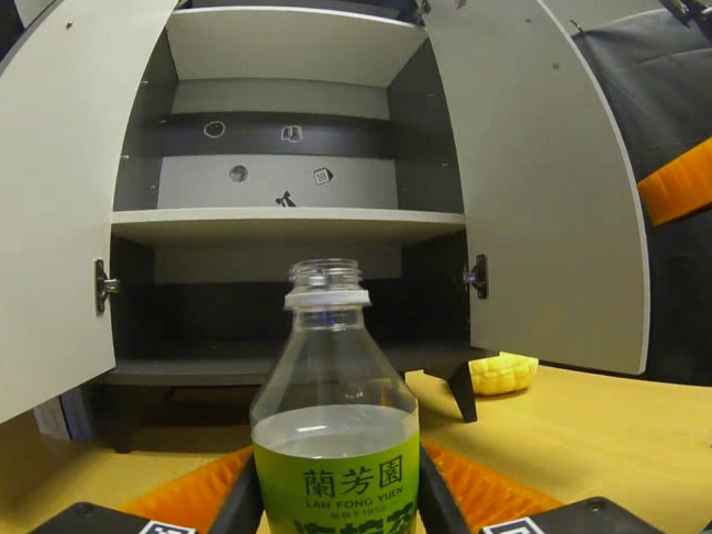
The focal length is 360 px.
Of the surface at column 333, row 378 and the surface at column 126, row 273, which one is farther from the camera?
The surface at column 126, row 273
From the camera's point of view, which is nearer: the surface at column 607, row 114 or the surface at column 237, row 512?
The surface at column 237, row 512
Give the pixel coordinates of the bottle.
column 336, row 476
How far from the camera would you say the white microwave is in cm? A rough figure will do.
White microwave not found
